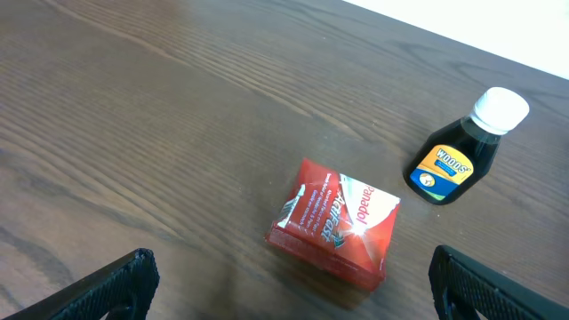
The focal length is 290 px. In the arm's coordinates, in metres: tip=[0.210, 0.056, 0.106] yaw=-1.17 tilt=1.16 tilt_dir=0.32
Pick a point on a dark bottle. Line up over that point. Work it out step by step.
Dark bottle: at (451, 163)
Going straight down, the gripper lands: below the picture
Gap right in the picture ≈ 0.148 m
Gap up in the picture ≈ 0.114 m
Picture right, in the arm's axes = (cos(yaw), sin(yaw)) = (cos(-1.17), sin(-1.17)) = (0.390, -0.921)
Picture up, in the arm's axes = (-sin(yaw), cos(yaw)) = (0.921, 0.390)
Move = gap right × picture right + gap up × picture up = 0.148 × (0.390, -0.921) + 0.114 × (0.921, 0.390) = (0.163, -0.092) m
New position = tip + move = (0.210, 0.056) + (0.163, -0.092) = (0.373, -0.036) m
Length of the move = √(0.163² + (-0.092)²) = 0.187 m
Lined up to begin with (within 0.02 m)? 0.187 ≥ 0.02, so no
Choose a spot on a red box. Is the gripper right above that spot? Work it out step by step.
Red box: at (332, 229)
Going straight down, the gripper lands: below the picture
Gap right in the picture ≈ 0.049 m
Gap up in the picture ≈ 0.057 m
Picture right, in the arm's axes = (cos(yaw), sin(yaw)) = (cos(-1.17), sin(-1.17)) = (0.390, -0.921)
Picture up, in the arm's axes = (-sin(yaw), cos(yaw)) = (0.921, 0.390)
Move = gap right × picture right + gap up × picture up = 0.049 × (0.390, -0.921) + 0.057 × (0.921, 0.390) = (0.072, -0.023) m
New position = tip + move = (0.210, 0.056) + (0.072, -0.023) = (0.282, 0.033) m
Length of the move = √(0.072² + (-0.023)²) = 0.076 m
Lined up (within 0.02 m)? 0.076 ≥ 0.02, so no
